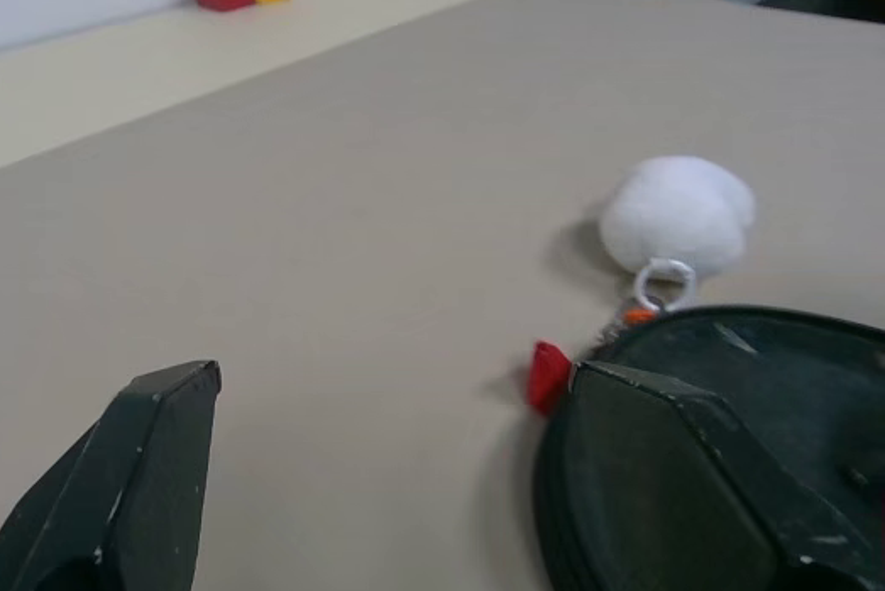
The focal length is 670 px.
the fluffy white pom-pom @ (x=679, y=209) physical width ... 5.8 cm.
the fluffy white pom-pom @ (x=679, y=209) camera depth ... 26.2 cm.
